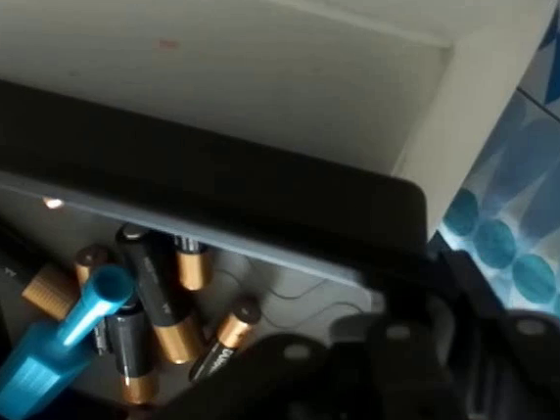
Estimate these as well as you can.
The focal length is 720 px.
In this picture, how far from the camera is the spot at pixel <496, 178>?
About 25.7 centimeters.
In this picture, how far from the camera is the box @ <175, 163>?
About 18.3 centimeters.
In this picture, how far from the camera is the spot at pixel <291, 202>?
About 17.8 centimeters.
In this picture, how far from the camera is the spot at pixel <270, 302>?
About 24.8 centimeters.
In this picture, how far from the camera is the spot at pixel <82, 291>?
About 24.4 centimeters.
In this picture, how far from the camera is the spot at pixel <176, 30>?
About 18.4 centimeters.
